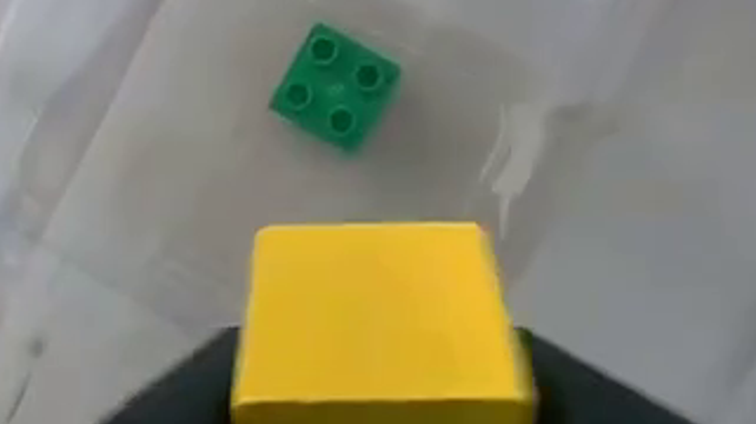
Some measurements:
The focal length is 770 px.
Is the yellow block at pixel 382,380 at a distance of less than 6 cm from the tips of the gripper fingers? Write 1 for yes and 0 for no. 1
if the hand moves 12 cm straight ahead, does it still fall short of the small green block at pixel 335,83
Write 1 for yes and 0 for no. 1
how far left-right is the small green block at pixel 335,83 relative to the hand 0.3 cm left
My camera shows the small green block at pixel 335,83; should I move up or down in this frame to point straight at it? Up
